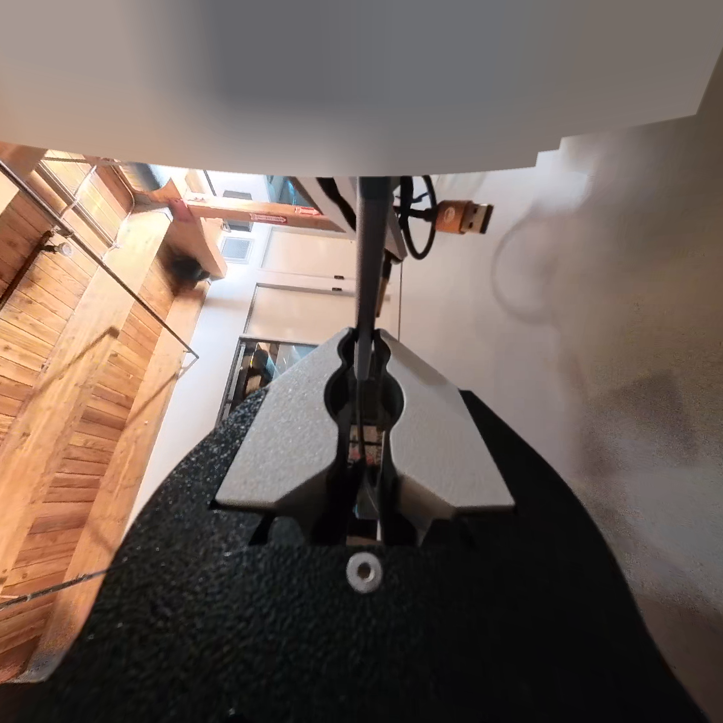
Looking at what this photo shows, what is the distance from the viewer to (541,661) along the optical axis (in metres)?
0.041

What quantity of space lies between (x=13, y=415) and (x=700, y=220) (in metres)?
3.769

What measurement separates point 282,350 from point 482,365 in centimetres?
440.7

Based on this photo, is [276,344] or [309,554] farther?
[276,344]

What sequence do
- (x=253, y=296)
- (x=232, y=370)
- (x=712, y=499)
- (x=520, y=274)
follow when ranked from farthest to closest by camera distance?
1. (x=253, y=296)
2. (x=232, y=370)
3. (x=520, y=274)
4. (x=712, y=499)

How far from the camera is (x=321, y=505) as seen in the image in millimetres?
72

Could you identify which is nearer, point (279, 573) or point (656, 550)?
point (279, 573)

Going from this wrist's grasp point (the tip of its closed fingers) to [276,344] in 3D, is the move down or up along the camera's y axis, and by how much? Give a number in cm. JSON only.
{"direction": "up", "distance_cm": 23.0}

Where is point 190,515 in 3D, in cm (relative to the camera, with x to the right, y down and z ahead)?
(-3.4, 3.1, 6.1)

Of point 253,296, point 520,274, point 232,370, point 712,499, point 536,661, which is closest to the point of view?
point 536,661

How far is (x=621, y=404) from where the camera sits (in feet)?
0.305

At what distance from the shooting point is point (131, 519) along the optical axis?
11.057 feet

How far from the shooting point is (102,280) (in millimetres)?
3033

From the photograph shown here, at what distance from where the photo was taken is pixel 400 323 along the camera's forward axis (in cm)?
57.6

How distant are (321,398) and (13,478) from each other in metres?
3.551

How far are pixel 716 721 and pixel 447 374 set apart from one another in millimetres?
211

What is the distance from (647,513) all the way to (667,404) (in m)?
0.030

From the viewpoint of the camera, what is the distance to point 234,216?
3657 mm

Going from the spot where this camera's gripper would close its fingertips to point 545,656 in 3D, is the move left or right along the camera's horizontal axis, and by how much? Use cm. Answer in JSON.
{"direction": "right", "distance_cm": 2.5}

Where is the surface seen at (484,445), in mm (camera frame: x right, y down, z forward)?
(31, 21, 77)

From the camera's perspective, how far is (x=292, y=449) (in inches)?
2.96

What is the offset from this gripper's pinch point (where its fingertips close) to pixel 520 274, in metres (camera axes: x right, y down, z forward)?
(0.084, -0.030, 0.008)

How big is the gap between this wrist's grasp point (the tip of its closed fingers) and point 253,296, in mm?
4915

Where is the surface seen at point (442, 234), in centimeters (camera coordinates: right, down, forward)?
(8.9, -14.1, 33.5)

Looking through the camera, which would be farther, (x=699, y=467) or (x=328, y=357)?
(x=328, y=357)

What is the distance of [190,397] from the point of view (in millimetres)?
3981

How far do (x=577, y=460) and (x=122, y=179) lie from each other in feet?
15.070
